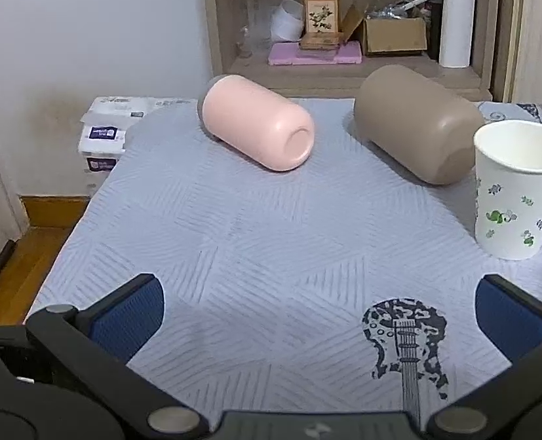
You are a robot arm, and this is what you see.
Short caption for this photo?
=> Three cups on a cloth-covered table
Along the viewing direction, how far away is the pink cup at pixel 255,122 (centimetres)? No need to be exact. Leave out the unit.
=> 40
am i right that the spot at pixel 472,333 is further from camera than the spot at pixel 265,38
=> No
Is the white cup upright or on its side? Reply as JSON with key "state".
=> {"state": "upright"}
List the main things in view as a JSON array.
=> ["pink cup", "brown cup", "white cup", "light blue-grey cloth", "black gripper", "shelf", "cardboard box"]
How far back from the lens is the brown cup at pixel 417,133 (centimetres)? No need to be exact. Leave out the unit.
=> 37
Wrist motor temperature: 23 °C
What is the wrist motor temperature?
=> 23 °C
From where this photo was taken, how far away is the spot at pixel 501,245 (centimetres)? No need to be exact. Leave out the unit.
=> 31
